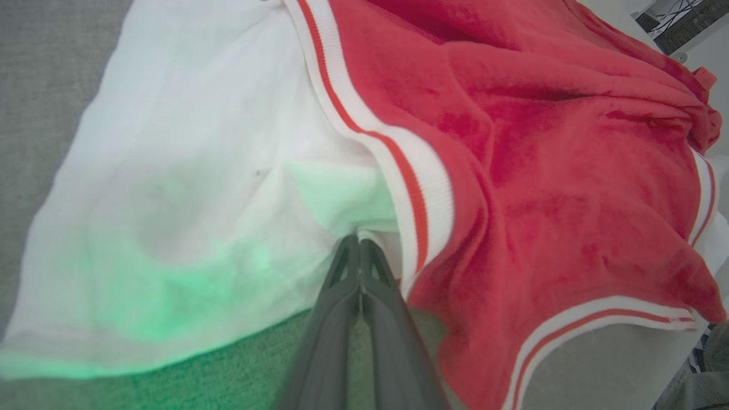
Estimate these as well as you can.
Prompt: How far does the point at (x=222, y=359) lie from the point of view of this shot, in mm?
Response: 86 mm

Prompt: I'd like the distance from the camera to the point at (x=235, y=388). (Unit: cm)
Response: 8.6 cm

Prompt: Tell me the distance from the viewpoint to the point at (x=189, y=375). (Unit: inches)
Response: 3.3 in

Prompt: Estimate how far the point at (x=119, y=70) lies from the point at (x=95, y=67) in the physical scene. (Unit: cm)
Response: 0.9 cm

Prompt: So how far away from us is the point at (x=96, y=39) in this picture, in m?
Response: 0.097 m

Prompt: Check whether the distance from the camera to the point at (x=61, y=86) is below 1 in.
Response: No

